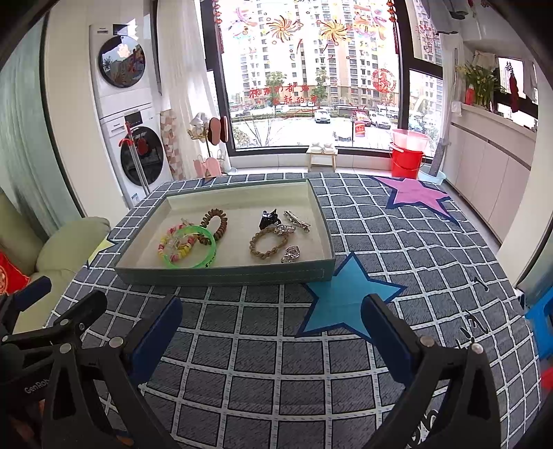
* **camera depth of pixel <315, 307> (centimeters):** 21
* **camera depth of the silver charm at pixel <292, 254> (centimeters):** 27
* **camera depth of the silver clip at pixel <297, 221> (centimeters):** 32
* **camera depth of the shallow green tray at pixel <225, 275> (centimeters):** 23
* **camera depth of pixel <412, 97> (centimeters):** 134
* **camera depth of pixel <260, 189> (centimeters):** 38
